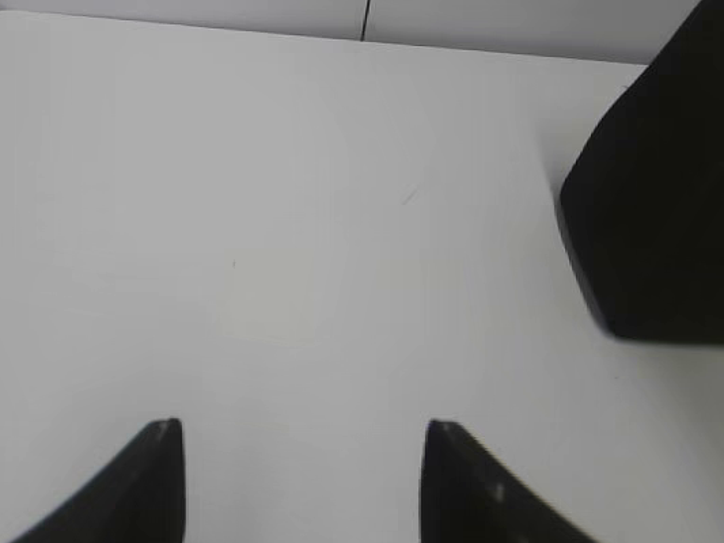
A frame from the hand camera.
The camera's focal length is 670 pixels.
So is the black bag at x=640, y=212 left of the fingers, or right of them? Answer: right
How far to go forward till I'm level with the black bag at x=640, y=212? Roughly is fine. Answer: ~30 cm
